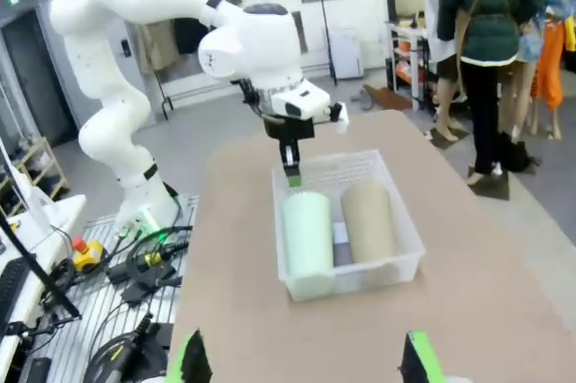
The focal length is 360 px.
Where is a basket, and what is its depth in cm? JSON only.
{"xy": [326, 176], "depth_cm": 72.7}
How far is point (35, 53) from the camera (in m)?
3.651
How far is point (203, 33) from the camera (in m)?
3.357
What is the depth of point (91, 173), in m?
3.225
